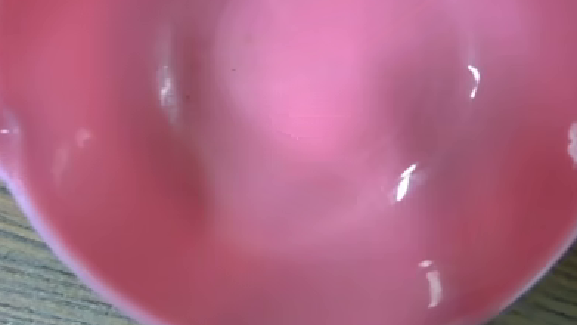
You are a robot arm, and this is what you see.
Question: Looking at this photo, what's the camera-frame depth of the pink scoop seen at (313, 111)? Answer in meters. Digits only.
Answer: 0.088

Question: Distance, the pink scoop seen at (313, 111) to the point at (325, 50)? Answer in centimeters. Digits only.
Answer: 1.1

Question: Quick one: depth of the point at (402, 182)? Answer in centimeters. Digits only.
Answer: 8.8

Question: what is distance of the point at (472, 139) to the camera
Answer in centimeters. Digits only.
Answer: 8.4

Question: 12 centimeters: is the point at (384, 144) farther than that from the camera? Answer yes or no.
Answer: No

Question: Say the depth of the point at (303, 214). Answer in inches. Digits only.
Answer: 3.5

